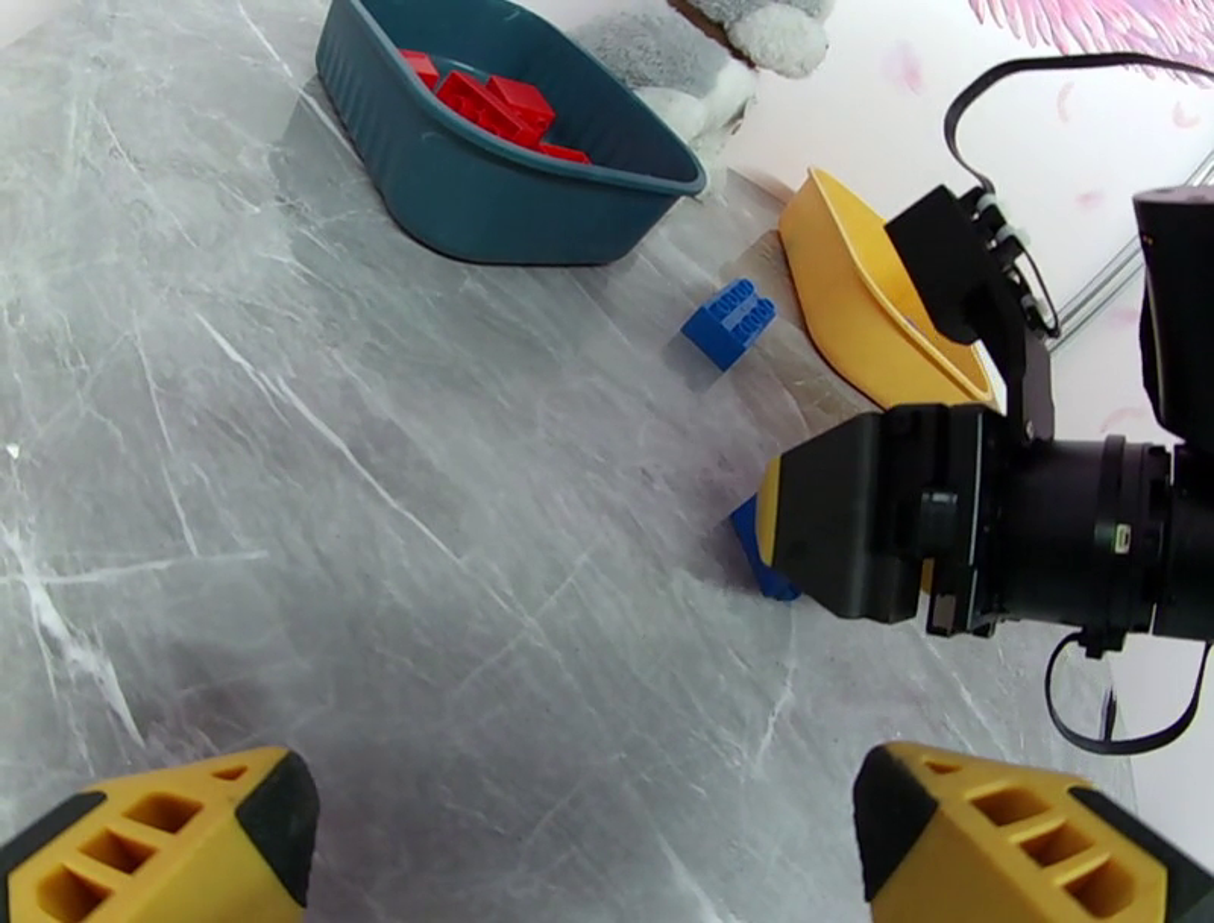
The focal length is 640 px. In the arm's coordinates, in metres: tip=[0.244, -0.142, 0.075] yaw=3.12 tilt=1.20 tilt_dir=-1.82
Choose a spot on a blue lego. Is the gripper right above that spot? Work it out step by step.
Blue lego: at (727, 325)
Spot straight below the gripper: (451, 823)
Gap right in the image ≈ 0.107 m
Gap up in the image ≈ 0.233 m
Image right, in the arm's axes = (cos(yaw), sin(yaw)) = (cos(3.12), sin(3.12)) = (-1.000, 0.022)
Image up, in the arm's axes = (-sin(yaw), cos(yaw)) = (-0.022, -1.000)
Move = gap right · image right + gap up · image up = 0.107 · (-1.000, 0.022) + 0.233 · (-0.022, -1.000) = (-0.112, -0.231) m
Target = tip + move = (0.244, -0.142) + (-0.112, -0.231) = (0.132, -0.373) m
Length of the move = √((-0.112)² + (-0.231)²) = 0.257 m
Lined up (within 0.02 m)? 0.257 ≥ 0.02, so no
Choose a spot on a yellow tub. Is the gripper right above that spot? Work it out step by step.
Yellow tub: at (865, 315)
Spot straight below the gripper: (451, 823)
Gap right in the image ≈ 0.209 m
Gap up in the image ≈ 0.285 m
Image right, in the arm's axes = (cos(yaw), sin(yaw)) = (cos(3.12), sin(3.12)) = (-1.000, 0.022)
Image up, in the arm's axes = (-sin(yaw), cos(yaw)) = (-0.022, -1.000)
Move = gap right · image right + gap up · image up = 0.209 · (-1.000, 0.022) + 0.285 · (-0.022, -1.000) = (-0.215, -0.280) m
Target = tip + move = (0.244, -0.142) + (-0.215, -0.280) = (0.029, -0.422) m
Length of the move = √((-0.215)² + (-0.280)²) = 0.353 m
Lined up (within 0.02 m)? 0.353 ≥ 0.02, so no
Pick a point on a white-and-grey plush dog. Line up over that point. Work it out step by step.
White-and-grey plush dog: at (689, 55)
Spot straight below the gripper: (451, 823)
Gap right in the image ≈ 0.048 m
Gap up in the image ≈ 0.383 m
Image right, in the arm's axes = (cos(yaw), sin(yaw)) = (cos(3.12), sin(3.12)) = (-1.000, 0.022)
Image up, in the arm's axes = (-sin(yaw), cos(yaw)) = (-0.022, -1.000)
Move = gap right · image right + gap up · image up = 0.048 · (-1.000, 0.022) + 0.383 · (-0.022, -1.000) = (-0.056, -0.382) m
Target = tip + move = (0.244, -0.142) + (-0.056, -0.382) = (0.188, -0.524) m
Length of the move = √((-0.056)² + (-0.382)²) = 0.386 m
Lined up already (within 0.02 m)? 0.386 ≥ 0.02, so no
